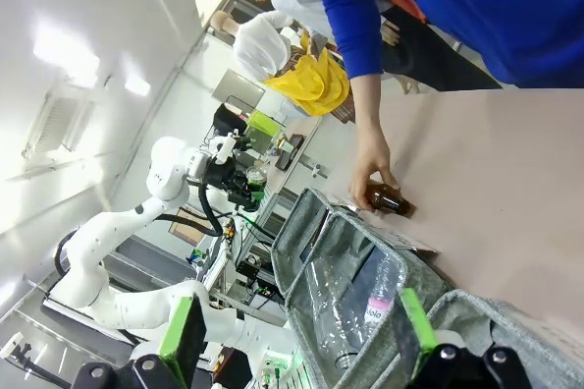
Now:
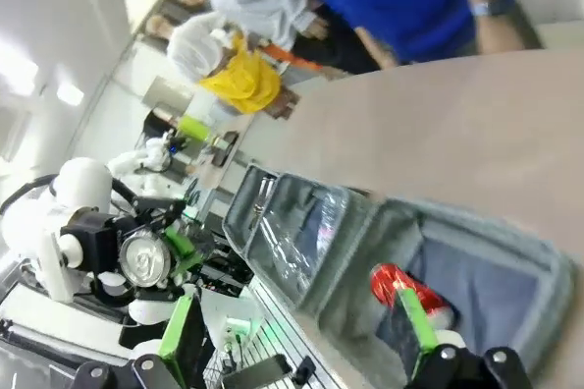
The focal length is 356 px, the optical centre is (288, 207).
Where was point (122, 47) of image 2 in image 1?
[192, 40]
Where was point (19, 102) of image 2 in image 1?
[81, 93]
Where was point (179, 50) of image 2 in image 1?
[244, 47]
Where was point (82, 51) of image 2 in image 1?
[149, 43]
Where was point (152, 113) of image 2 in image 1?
[223, 106]
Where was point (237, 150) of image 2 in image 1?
[302, 154]
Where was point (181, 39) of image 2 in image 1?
[246, 36]
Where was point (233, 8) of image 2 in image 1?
[295, 7]
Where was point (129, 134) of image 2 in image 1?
[199, 126]
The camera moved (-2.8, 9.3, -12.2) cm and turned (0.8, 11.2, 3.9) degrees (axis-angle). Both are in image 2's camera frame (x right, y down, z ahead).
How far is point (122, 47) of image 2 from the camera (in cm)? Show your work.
Same point in image 1: (192, 40)
Lens distortion: too large to triangulate
Estimated depth ≈ 492.4 cm
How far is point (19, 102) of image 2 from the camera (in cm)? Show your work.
Same point in image 1: (81, 93)
Lens distortion: too large to triangulate
Estimated depth ≈ 254.8 cm
